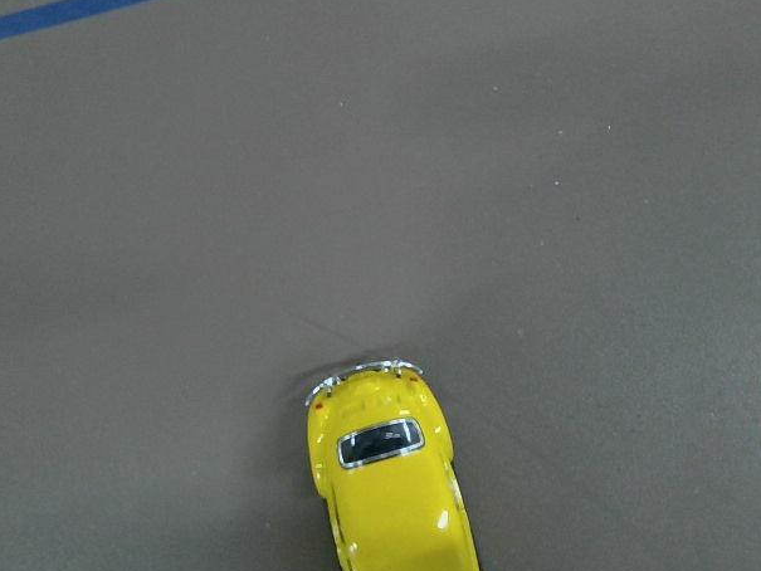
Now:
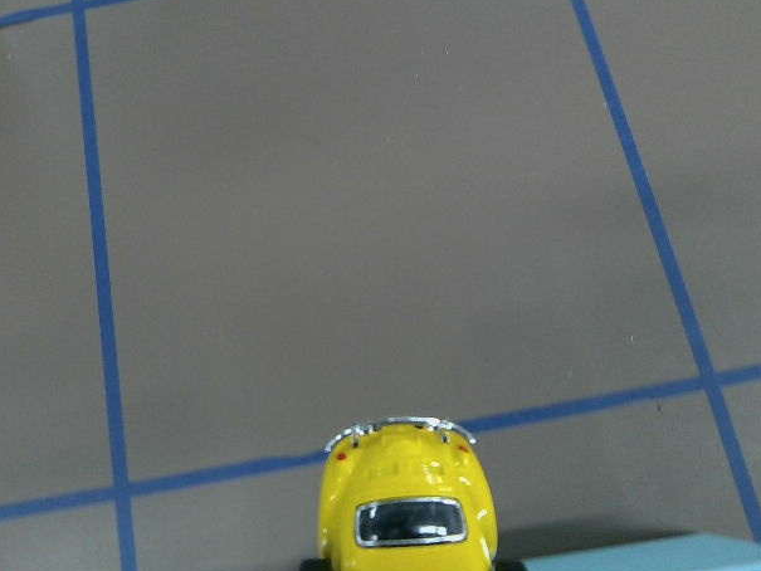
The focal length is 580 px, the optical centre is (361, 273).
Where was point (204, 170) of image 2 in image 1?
[145, 419]
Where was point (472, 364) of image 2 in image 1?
out of view
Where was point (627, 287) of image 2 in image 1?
out of view
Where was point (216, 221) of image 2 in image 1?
[186, 536]
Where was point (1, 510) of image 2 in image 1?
out of view
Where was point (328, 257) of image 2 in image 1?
out of view
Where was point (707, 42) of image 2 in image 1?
out of view
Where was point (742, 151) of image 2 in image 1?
out of view
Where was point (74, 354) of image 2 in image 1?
out of view
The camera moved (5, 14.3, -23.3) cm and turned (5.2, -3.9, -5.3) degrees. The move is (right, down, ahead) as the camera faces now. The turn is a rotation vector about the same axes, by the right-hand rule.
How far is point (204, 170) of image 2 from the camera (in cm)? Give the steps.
Same point in image 1: (145, 419)
Lens distortion: small
Corrected for the turn = (145, 419) rotated by (-5.2, 3.9, 5.3) degrees = (169, 453)
Disparity in y = 453 - 170 = 283 px
Pixels from centre = 453 - 273 = 180 px
Depth = (focal length * move down - pixels from centre * move ahead) / disparity = (580 * 14.3 - 180 * (-23.3)) / 283 = (8294 - (-4194)) / 283 = 12488 / 283 = 44.1 cm
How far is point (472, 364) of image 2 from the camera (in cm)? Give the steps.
Same point in image 1: out of view, so can't triangulate
Estimated depth: about 39.9 cm
